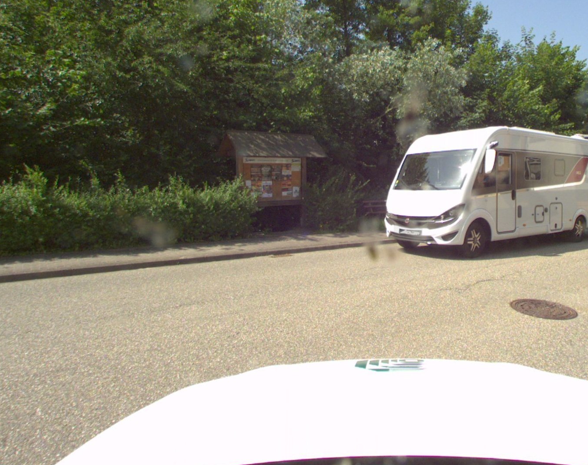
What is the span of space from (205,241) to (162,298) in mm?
4406

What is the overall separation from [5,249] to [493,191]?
895cm

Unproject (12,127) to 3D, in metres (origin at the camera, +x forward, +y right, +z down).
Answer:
(9.97, -5.58, -2.17)

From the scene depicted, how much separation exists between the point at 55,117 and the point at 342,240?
6992mm

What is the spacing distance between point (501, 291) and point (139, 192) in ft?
24.8

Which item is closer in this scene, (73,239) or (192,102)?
(73,239)

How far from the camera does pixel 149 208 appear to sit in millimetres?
9414

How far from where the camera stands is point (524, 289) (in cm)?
568

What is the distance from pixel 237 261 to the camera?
833 cm

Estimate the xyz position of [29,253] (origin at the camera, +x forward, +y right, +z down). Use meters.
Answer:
(8.66, -4.47, 0.31)

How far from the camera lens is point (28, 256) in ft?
27.6

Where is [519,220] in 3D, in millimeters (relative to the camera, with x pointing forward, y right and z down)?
(8516, 4958, -234)

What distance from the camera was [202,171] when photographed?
12.4 meters

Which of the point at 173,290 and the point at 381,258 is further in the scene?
the point at 381,258

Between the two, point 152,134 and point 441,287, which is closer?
point 441,287

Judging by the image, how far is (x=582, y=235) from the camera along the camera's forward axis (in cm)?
1003

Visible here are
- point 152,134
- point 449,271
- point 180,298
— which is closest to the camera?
point 180,298

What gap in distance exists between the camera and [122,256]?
8.52 meters

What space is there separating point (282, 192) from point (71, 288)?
6.47 metres

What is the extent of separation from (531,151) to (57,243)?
967 cm

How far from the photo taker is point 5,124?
33.5ft

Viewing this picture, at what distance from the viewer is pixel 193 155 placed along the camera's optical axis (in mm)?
12391

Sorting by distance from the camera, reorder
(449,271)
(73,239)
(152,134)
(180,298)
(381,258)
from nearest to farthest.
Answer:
(180,298), (449,271), (381,258), (73,239), (152,134)
